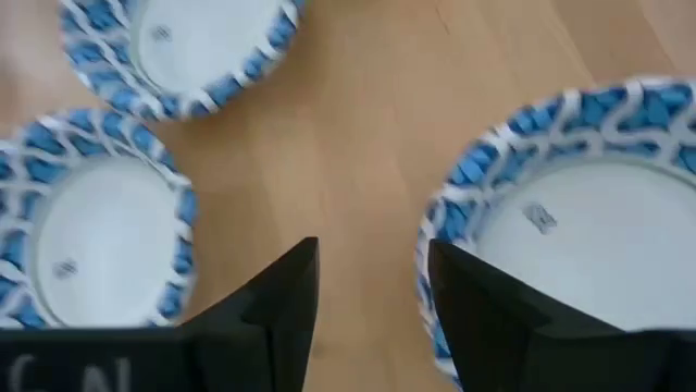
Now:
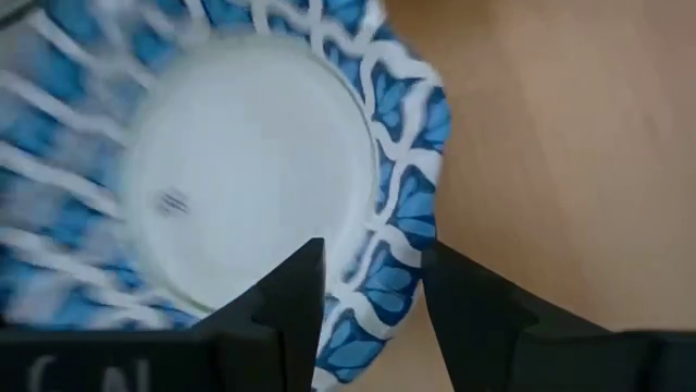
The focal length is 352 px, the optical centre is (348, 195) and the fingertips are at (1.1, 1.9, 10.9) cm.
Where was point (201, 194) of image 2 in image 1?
[87, 257]
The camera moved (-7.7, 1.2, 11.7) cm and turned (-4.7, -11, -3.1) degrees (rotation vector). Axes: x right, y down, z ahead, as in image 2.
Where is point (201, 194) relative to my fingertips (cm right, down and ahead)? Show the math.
Match in image 1: (87, 257)
Lens distortion: too large to triangulate
Estimated depth ≈ 15.5 cm
Right of the camera = (x - centre x) · depth / focal length = (201 - 348) · 15.5 / 352 = -6.5 cm
Down from the camera = (y - centre y) · depth / focal length = (194 - 195) · 15.5 / 352 = 0.0 cm
Offset = (right, down, depth) - fingertips = (-6.5, 0.0, 15.5) - (1.1, 1.9, 10.9) = (-7.6, -1.9, 4.6) cm
If I closed now, would that point be between the fingertips? no
